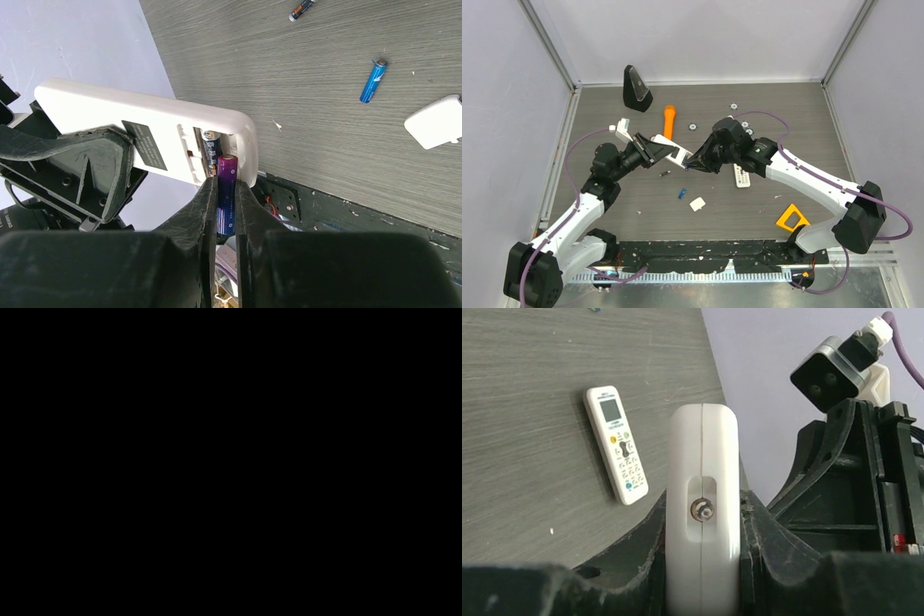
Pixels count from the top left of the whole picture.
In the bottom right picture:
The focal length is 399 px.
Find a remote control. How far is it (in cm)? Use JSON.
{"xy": [618, 445], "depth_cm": 43.6}
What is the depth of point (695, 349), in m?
0.744
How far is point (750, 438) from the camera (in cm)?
85.5
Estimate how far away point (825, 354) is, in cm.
25.9
